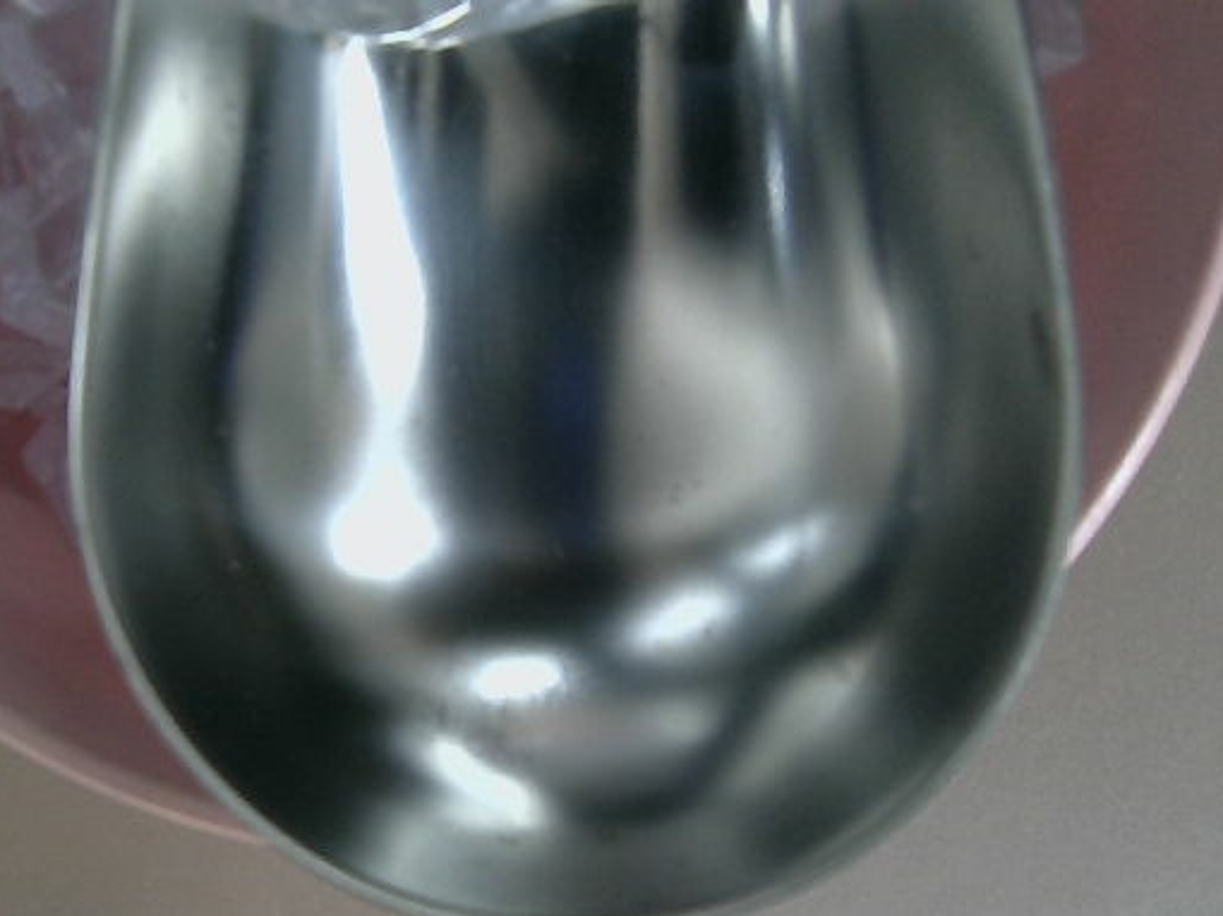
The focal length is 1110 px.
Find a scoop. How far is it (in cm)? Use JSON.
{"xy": [576, 413], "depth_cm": 12.5}
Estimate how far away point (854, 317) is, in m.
0.123
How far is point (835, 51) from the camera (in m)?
0.121
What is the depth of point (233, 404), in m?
0.122
